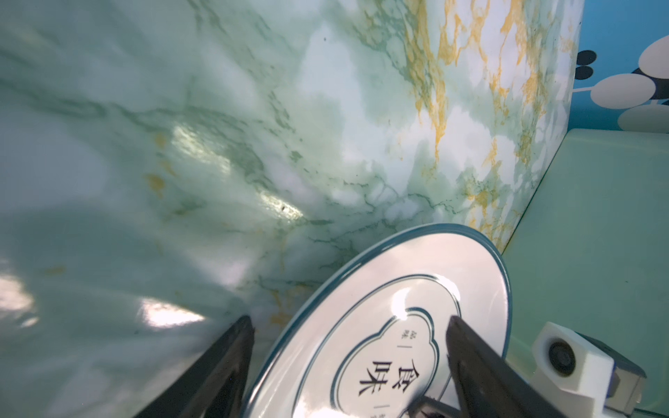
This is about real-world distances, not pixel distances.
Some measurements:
Estimate the distance that separates pixel 281,399 and pixel 314,366. Answer in a sentence. Answer: I'd say 1.6 cm.
How far does pixel 168,273 lie from the point of view of this shot? Tell me briefly. Answer: Roughly 7.2 cm from the viewpoint.
Let me know the depth of pixel 437,230. Tell me briefly. Answer: 11.6 cm from the camera.
Guess how far pixel 237,387 is from the lens. Tell me briefly. Answer: Close to 8.3 cm.
How much extra depth does pixel 281,399 have over pixel 502,369? Tell me briefly. Answer: Looks like 3.0 cm.
Pixel 314,366 and pixel 572,62: which of them is farther from the lens? Tell me briefly. Answer: pixel 572,62
Quick check: how far is pixel 502,369 from pixel 168,273? Tell me briefly. Answer: ~10.2 cm
